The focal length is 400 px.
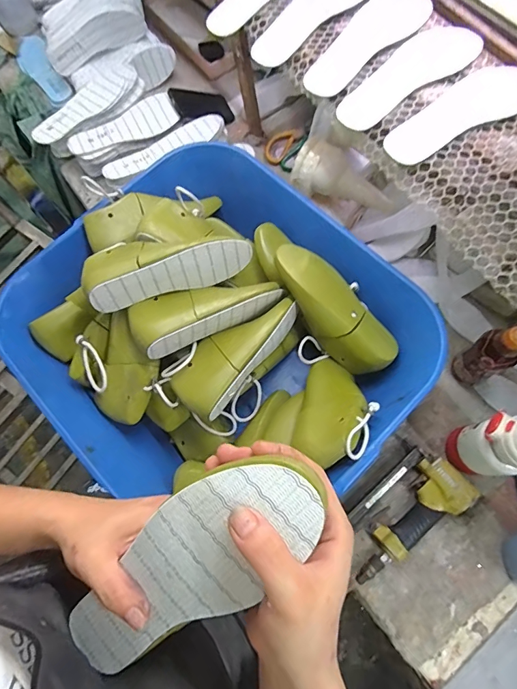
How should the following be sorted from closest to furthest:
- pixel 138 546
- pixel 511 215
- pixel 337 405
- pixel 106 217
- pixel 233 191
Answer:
pixel 138 546 < pixel 511 215 < pixel 337 405 < pixel 106 217 < pixel 233 191

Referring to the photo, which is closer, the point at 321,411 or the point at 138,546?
the point at 138,546

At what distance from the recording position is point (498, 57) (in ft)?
1.754

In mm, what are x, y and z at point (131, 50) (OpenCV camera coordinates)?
(-298, -692, 937)

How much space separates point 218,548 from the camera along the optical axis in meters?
0.244

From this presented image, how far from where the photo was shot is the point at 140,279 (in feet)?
1.836

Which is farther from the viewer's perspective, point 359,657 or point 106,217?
point 359,657

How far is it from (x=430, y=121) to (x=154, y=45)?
2.511ft

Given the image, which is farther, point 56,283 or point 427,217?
point 427,217

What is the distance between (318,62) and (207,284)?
1.122 feet

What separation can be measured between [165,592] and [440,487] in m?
0.506

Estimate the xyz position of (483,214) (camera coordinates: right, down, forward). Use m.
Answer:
(0.271, -0.156, 0.479)

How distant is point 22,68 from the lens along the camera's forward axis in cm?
99.0

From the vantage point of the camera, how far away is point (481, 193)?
0.477 meters

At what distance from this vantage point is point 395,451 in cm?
67.9

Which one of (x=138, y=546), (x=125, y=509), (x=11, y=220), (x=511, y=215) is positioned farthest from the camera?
(x=11, y=220)

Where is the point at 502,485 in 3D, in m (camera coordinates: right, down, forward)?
(0.403, 0.233, 0.658)

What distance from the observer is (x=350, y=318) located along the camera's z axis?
0.608 metres

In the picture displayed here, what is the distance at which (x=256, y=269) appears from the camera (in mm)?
702

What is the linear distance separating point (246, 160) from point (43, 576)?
2.130 ft

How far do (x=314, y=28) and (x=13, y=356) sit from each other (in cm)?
67.8

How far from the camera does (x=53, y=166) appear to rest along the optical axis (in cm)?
94.7

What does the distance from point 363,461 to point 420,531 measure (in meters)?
0.203
